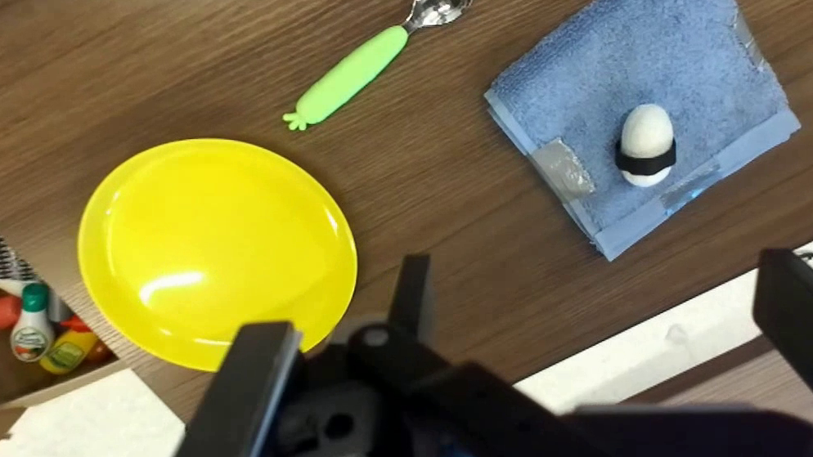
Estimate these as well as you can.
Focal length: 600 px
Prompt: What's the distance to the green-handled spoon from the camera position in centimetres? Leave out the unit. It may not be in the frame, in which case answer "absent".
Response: 38.7

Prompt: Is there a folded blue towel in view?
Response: yes

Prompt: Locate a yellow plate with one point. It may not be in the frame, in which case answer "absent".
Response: 214,251

